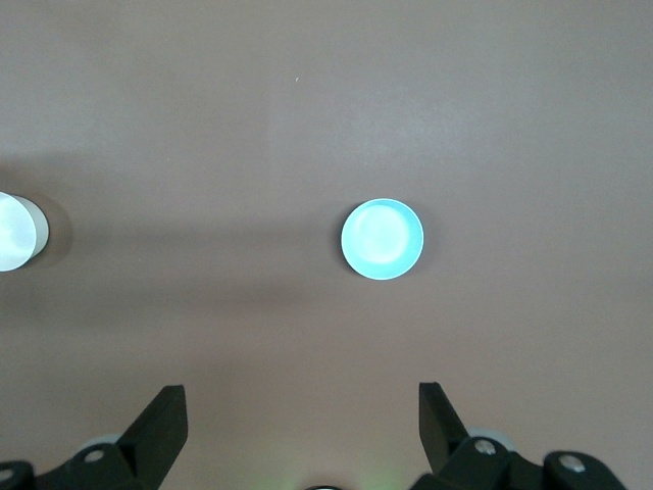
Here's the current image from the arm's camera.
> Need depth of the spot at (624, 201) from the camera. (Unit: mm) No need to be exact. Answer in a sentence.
I'd estimate 599mm.
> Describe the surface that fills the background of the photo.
It is a plain, smooth, greyish-beige surface with soft shadows and a slight sheen.
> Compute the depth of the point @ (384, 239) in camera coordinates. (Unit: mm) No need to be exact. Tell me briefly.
607mm from the camera.
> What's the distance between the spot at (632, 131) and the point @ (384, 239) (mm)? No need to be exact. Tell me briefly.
About 399mm, straight-line.
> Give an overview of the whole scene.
A light blue, round object sits near the middle of a plain greyish-beige surface, and a whitish, rounded object is cut off by the left edge. Two black gripper fingers with metal screws reach in from the bottom corners, and a small part of a dark, curved shape shows at the bottom edge between them.
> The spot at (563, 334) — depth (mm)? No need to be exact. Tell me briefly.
640mm, roughly.
